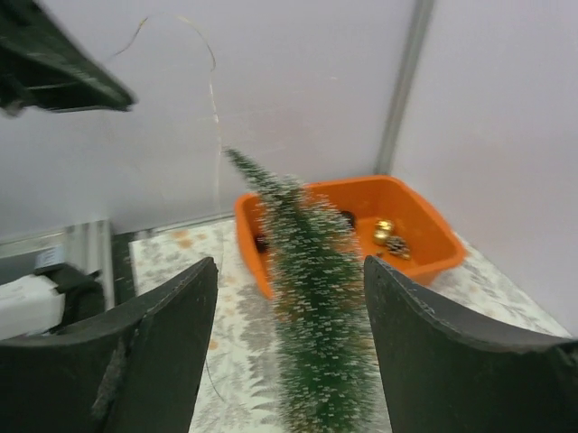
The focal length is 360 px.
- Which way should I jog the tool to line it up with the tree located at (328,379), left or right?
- right
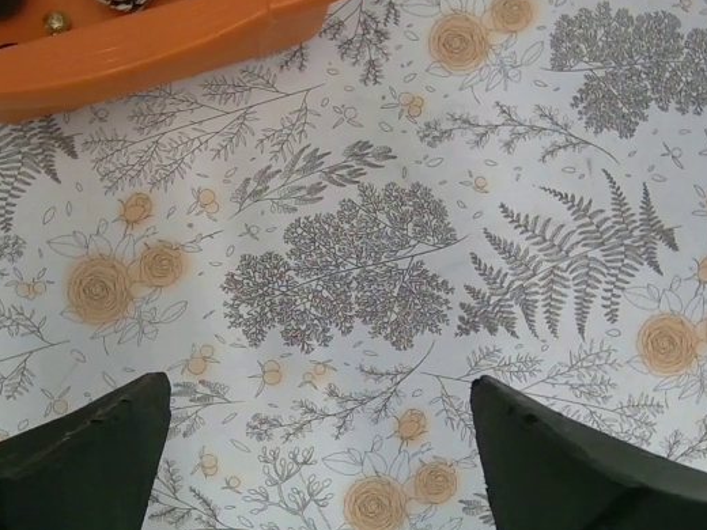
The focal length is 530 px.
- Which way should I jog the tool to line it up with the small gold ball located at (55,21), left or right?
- left
